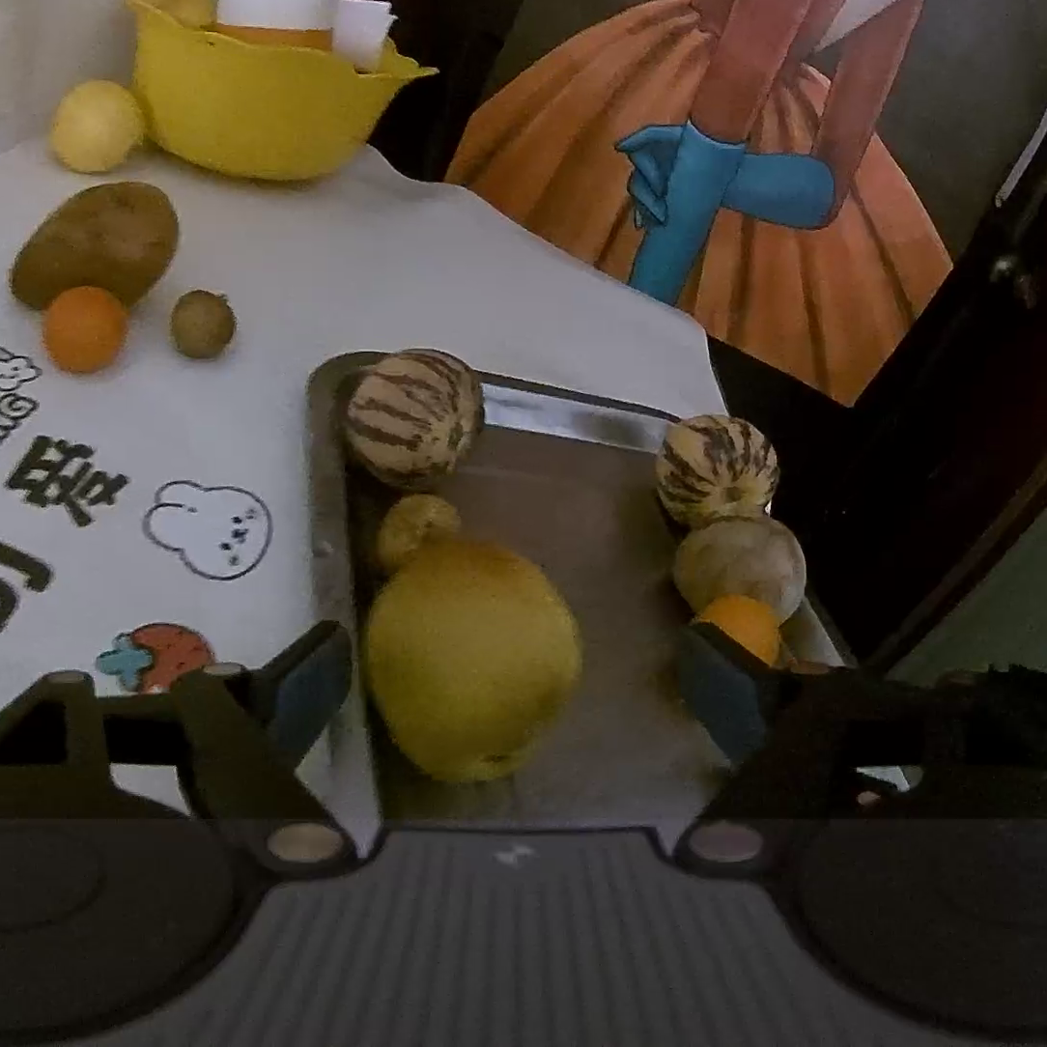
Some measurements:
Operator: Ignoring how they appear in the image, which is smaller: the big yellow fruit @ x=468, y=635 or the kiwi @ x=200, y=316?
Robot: the kiwi
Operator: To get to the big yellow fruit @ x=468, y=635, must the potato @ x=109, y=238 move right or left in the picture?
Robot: right
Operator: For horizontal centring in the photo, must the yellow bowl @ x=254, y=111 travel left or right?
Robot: right
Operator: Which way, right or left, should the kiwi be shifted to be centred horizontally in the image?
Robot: right
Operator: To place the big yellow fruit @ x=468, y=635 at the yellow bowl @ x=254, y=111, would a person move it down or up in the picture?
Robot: up
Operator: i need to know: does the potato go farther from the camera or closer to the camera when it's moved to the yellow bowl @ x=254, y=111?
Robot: farther
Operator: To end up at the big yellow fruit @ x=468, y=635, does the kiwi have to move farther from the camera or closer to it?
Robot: closer
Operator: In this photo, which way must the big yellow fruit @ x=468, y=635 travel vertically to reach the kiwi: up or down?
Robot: up
